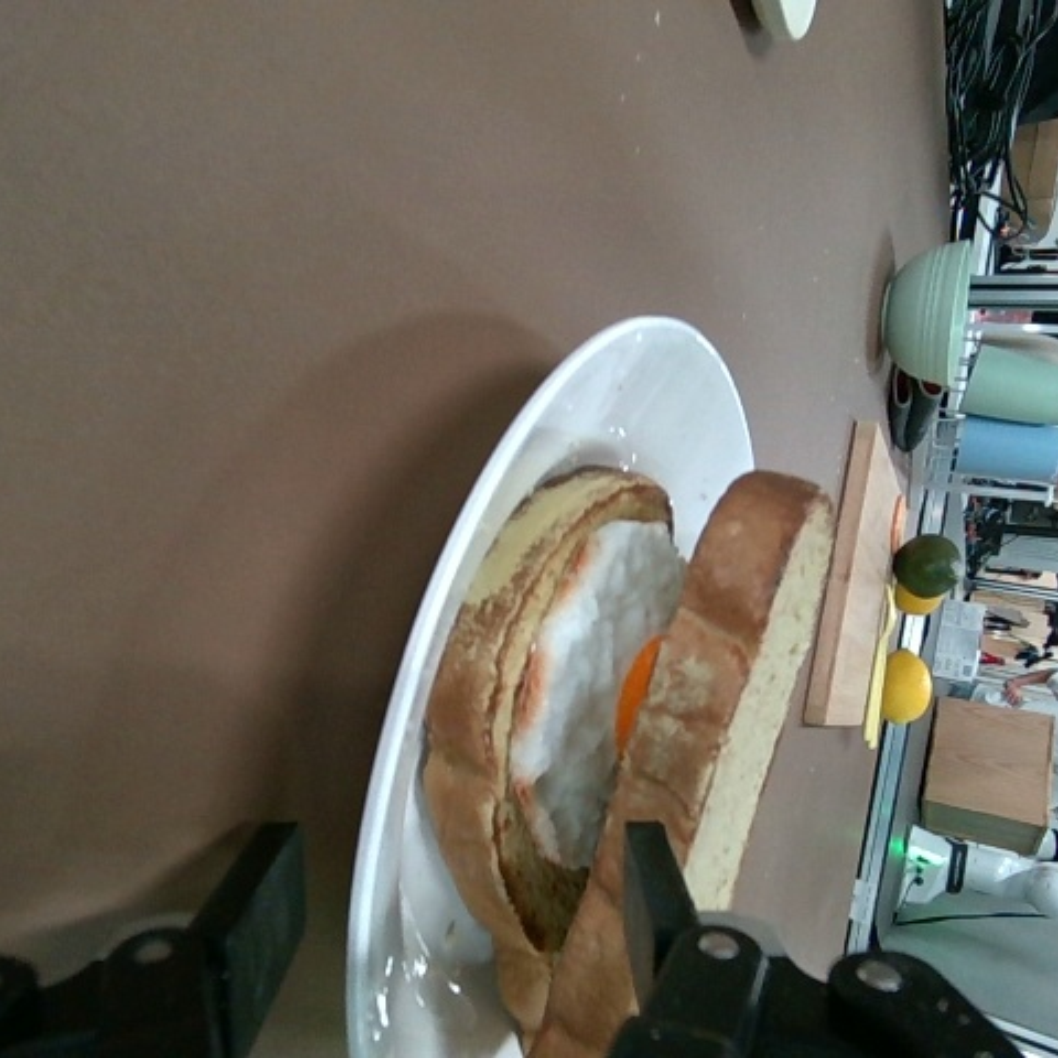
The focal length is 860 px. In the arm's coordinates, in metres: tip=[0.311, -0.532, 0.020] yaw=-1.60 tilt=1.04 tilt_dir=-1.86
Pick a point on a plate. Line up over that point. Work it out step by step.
Plate: at (644, 397)
Going straight down, the gripper lands at: (346, 815)
Gap right in the picture ≈ 0.102 m
Gap up in the picture ≈ 0.075 m
Picture right, in the arm's axes = (cos(yaw), sin(yaw)) = (cos(-1.60), sin(-1.60)) = (-0.029, -1.000)
Picture up, in the arm's axes = (-sin(yaw), cos(yaw)) = (1.000, -0.029)
Move = gap right × picture right + gap up × picture up = 0.102 × (-0.029, -1.000) + 0.075 × (1.000, -0.029) = (0.072, -0.104) m
New position = tip + move = (0.311, -0.532) + (0.072, -0.104) = (0.383, -0.636) m
Distance to move = √(0.072² + (-0.104)²) = 0.126 m
Lined up already (within 0.02 m)? 0.126 ≥ 0.02, so no
